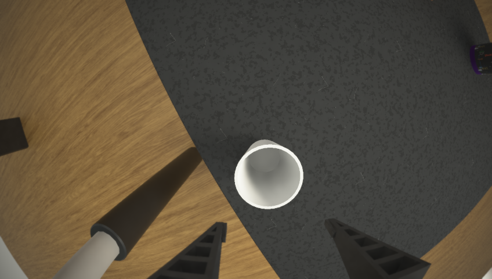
1. How much left-right adjustment before the fingers are lined up with point [346, 100] (millimetres)?
124 millimetres right
2. Which way must you shift to be aligned with point [394, 112]: left or right?
Right
3. Which side of the fingers is point [242, 111] on, and how far over (millimetres)?
21 millimetres left
4. fingers to the cup how far
Use millimetres.
156 millimetres
5. Relative to the claw's center line in the wrist camera, how far up or down is point [242, 111] (millimetres)?
53 millimetres up
